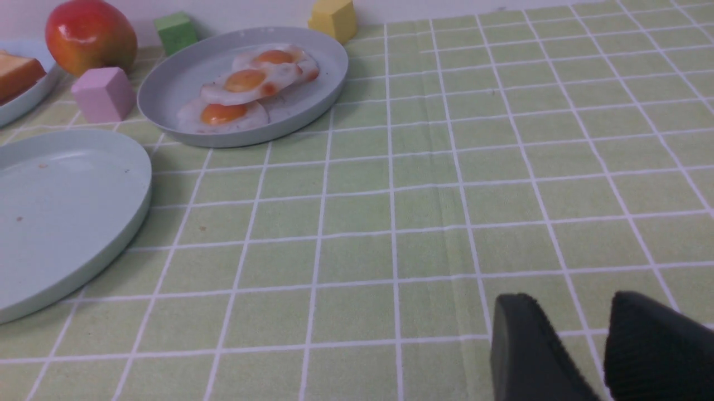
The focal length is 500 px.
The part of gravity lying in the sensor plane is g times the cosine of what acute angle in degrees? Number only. 43
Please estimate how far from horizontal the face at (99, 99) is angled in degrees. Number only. 89
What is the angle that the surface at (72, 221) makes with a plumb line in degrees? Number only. 89
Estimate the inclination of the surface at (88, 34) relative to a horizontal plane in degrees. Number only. 61
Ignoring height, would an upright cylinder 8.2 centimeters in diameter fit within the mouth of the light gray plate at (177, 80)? Yes
